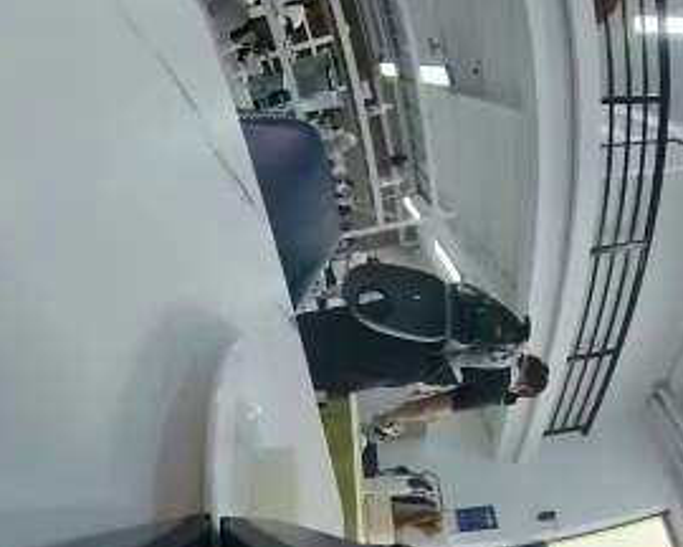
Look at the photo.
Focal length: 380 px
farther of the point at (519,122) and the point at (456,117)	the point at (456,117)
the point at (418,92) distance from viewpoint	9 feet
depth to the point at (522,520)	13 feet
nearer to lens (the point at (517,510) / the point at (185,462))	the point at (185,462)
range the point at (517,510) to the point at (519,122)	13 feet
